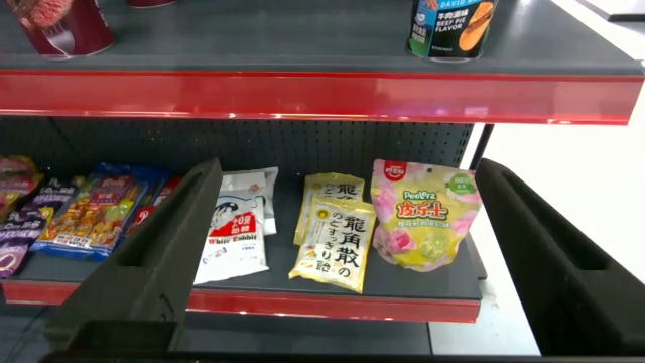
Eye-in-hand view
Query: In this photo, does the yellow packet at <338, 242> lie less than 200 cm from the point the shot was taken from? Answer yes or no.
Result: yes
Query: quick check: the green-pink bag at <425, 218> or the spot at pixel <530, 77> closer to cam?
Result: the spot at pixel <530, 77>
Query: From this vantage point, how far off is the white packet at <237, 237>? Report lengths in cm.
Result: 62.3 cm
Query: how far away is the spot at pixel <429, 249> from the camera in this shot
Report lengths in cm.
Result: 57.3 cm
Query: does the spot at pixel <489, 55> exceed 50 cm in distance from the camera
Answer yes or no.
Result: no
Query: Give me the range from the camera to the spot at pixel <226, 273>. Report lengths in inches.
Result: 23.4 in
